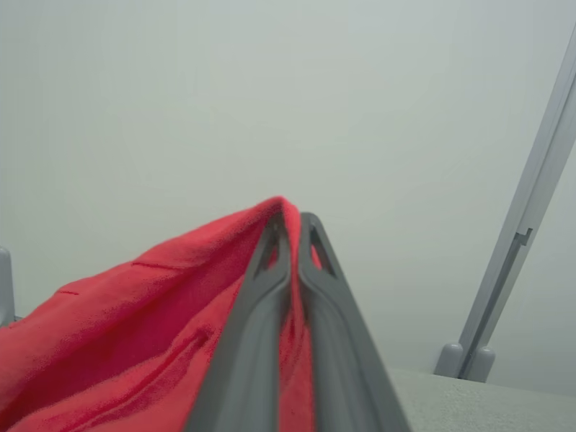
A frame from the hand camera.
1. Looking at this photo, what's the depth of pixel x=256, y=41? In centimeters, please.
56.9
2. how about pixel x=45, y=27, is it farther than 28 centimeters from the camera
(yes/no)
yes
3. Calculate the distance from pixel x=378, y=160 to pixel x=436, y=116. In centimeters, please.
12.1
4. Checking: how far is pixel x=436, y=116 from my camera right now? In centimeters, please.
58.0
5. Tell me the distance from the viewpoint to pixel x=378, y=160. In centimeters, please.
61.2
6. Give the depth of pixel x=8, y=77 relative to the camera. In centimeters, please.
62.6
